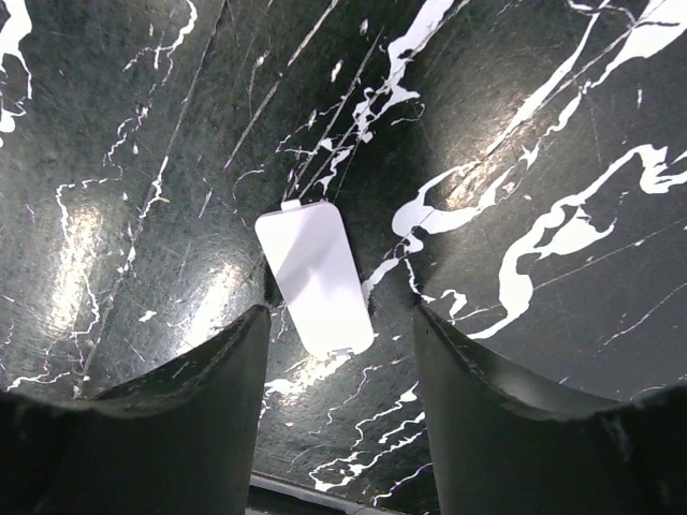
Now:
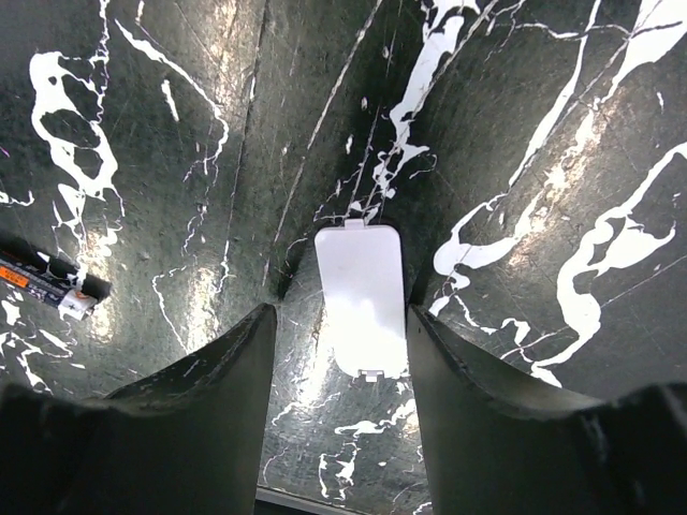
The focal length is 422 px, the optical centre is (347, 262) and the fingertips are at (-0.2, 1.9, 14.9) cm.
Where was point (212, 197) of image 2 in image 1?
[157, 99]
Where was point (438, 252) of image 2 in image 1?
[400, 211]
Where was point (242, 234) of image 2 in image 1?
[186, 151]
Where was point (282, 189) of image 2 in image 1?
[247, 107]
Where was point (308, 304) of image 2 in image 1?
[247, 246]
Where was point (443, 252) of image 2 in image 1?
[405, 212]
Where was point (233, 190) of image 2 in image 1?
[186, 95]
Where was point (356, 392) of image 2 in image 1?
[280, 348]
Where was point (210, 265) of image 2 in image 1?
[139, 182]
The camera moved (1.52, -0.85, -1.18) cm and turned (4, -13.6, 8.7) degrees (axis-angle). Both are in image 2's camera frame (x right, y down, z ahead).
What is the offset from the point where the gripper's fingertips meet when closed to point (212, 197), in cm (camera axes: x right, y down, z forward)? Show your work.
Match in image 1: (157, 99)
Lens distortion: small
Corrected for the turn = (157, 99) rotated by (-4, 13.6, -8.7) degrees = (252, 163)
Parallax in x = 252 - 212 = 40 px
Pixels from centre = 252 - 347 = -95 px
Depth = (focal length · move right - pixels from centre · move ahead) / parallax = (422 · 1.52 - (-95) · (-1.18)) / 40 = (641.44 - 112.1) / 40 = 529.34 / 40 = 13.2 cm
Right of the camera = (x - centre x) · depth / focal length = (212 - 347) · 13.2 / 422 = -4.2 cm
Down from the camera = (y - centre y) · depth / focal length = (197 - 262) · 13.2 / 422 = -2.0 cm
Offset = (right, down, depth) - fingertips = (-4.2, -2.0, 13.2) - (-0.2, 1.9, 14.9) = (-4.0, -3.9, -1.7) cm
Between the fingers? no
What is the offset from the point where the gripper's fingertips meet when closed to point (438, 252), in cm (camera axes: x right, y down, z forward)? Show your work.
Match in image 1: (400, 211)
Lens distortion: small
Corrected for the turn = (400, 211) rotated by (-4, 13.6, -8.7) degrees = (499, 223)
Parallax in x = 499 - 438 = 61 px
Pixels from centre = 499 - 347 = 152 px
Depth = (focal length · move right - pixels from centre · move ahead) / parallax = (422 · 1.52 - 152 · (-1.18)) / 61 = (641.44 - (-179.36)) / 61 = 820.8 / 61 = 13.5 cm
Right of the camera = (x - centre x) · depth / focal length = (438 - 347) · 13.5 / 422 = 2.9 cm
Down from the camera = (y - centre y) · depth / focal length = (252 - 262) · 13.5 / 422 = -0.3 cm
Offset = (right, down, depth) - fingertips = (2.9, -0.3, 13.5) - (-0.2, 1.9, 14.9) = (3.1, -2.2, -1.4) cm
Between the fingers? no
